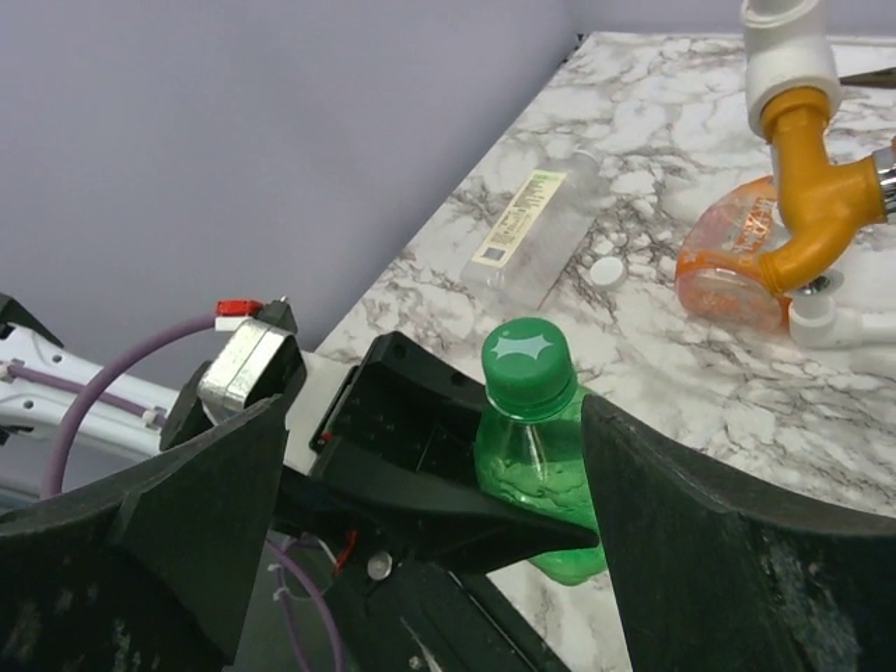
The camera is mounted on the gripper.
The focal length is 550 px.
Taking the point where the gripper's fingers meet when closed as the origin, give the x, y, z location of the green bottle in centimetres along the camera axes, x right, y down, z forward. [3.6, 2.9, 6.4]
